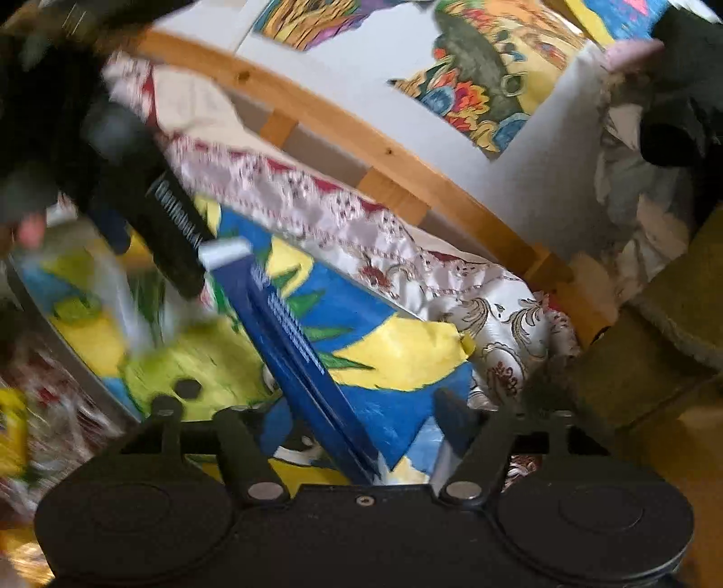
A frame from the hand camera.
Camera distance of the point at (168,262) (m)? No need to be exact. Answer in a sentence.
The camera sees the point at (168,262) at a depth of 0.13 metres.
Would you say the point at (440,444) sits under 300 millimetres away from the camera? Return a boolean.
True
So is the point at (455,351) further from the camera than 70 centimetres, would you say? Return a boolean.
False
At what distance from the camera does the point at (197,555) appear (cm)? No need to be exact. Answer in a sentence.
Looking through the camera, the point at (197,555) is about 4 centimetres away.
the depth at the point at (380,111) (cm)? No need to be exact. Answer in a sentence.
The point at (380,111) has a depth from the camera of 52 centimetres.
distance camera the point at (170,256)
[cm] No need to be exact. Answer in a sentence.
The point at (170,256) is at a depth of 12 centimetres.
